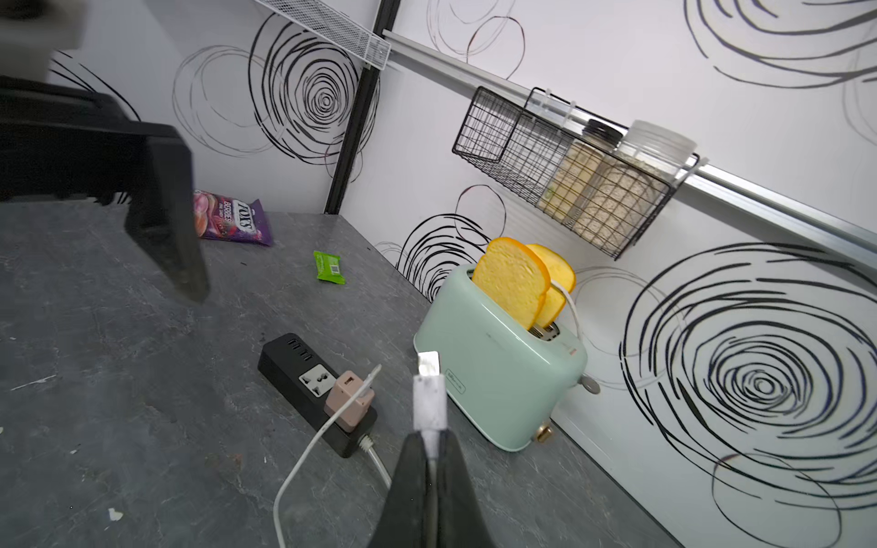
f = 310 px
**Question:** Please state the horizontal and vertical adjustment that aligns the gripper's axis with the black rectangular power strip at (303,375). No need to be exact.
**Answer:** 15cm left; 18cm down.

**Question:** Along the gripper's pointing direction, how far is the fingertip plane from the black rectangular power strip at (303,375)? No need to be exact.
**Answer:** 21cm.

